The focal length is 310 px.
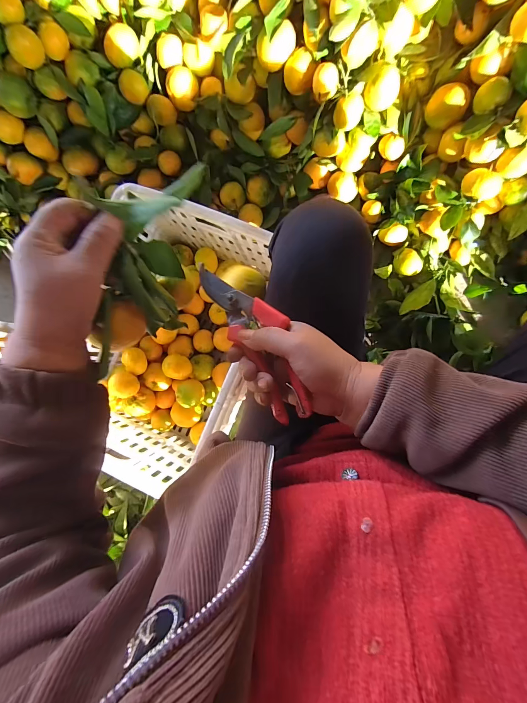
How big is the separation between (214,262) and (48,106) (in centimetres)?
45.7

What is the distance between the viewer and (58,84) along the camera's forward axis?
612 mm

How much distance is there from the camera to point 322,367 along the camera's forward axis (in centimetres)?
26.0

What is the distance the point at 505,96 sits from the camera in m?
0.499

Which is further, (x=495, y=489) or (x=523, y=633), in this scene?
(x=495, y=489)

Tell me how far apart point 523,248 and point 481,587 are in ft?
2.369

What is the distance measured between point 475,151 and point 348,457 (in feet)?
1.935

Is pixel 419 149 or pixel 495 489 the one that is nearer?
pixel 495 489

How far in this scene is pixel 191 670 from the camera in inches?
4.25

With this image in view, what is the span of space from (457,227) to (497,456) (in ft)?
1.842

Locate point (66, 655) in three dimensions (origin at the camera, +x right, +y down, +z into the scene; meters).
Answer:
(-0.093, 0.144, 0.146)

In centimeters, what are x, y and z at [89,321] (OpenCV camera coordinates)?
(-14.2, -2.5, 25.2)

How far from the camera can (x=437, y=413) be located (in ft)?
0.754

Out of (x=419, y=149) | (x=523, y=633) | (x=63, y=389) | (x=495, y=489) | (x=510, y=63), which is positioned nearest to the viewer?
(x=523, y=633)

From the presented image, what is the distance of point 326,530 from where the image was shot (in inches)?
7.05

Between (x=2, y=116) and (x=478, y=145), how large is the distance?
2.969 feet

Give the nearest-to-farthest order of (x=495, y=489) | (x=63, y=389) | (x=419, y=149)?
(x=495, y=489)
(x=63, y=389)
(x=419, y=149)

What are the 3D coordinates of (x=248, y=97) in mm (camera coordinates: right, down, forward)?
(-31, -524, 635)

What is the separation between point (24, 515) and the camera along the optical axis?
0.222m

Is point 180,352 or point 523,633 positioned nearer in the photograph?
point 523,633

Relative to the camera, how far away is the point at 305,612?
15.3 cm

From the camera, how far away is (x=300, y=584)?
0.161 meters

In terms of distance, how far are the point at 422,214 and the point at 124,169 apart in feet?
2.176
